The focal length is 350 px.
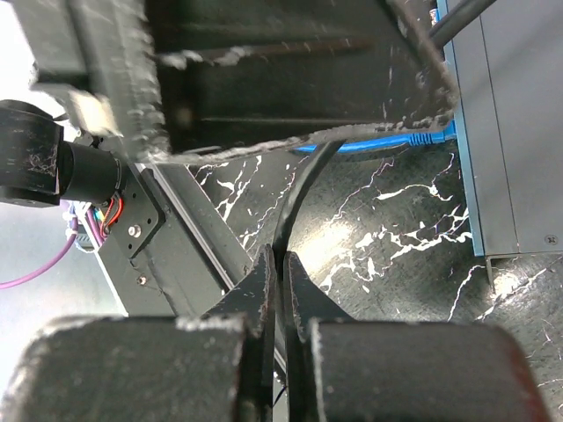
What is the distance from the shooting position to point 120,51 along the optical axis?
58mm

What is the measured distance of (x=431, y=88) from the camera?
0.085 metres

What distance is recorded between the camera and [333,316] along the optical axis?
0.079 meters

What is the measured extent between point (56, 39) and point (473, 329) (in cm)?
8.1

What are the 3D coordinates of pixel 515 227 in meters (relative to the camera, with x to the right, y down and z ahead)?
(0.120, 0.007, 0.178)

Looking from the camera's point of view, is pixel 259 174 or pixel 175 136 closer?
pixel 175 136

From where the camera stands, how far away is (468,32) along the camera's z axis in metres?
0.198

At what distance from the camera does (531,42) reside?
0.183m

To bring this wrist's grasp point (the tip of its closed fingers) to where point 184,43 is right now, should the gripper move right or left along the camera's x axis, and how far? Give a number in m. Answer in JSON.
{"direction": "left", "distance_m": 0.018}

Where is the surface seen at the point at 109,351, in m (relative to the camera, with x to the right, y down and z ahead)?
(-0.016, 0.013, 0.032)

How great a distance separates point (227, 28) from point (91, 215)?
0.431 meters

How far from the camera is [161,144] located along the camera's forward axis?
0.232 ft

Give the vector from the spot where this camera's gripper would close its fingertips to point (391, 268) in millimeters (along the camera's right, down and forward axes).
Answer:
(79, 20, 100)

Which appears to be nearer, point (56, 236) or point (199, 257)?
point (199, 257)

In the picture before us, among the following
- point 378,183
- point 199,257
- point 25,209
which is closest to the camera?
point 378,183

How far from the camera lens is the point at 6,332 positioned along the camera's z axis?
509 millimetres

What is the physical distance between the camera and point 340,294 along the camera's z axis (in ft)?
0.873

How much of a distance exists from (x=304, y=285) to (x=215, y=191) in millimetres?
252

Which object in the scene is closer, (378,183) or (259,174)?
(378,183)

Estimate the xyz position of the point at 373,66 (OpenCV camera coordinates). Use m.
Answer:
(0.020, -0.034, 0.079)

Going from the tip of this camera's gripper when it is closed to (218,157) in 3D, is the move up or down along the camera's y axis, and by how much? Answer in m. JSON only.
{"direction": "up", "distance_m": 0.032}

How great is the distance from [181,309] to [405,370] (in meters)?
0.340

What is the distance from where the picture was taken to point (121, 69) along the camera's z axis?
2.36 inches

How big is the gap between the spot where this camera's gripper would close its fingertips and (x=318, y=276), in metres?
0.134

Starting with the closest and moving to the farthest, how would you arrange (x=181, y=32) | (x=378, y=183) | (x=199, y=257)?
(x=181, y=32), (x=378, y=183), (x=199, y=257)

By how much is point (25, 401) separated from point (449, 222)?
0.801 ft
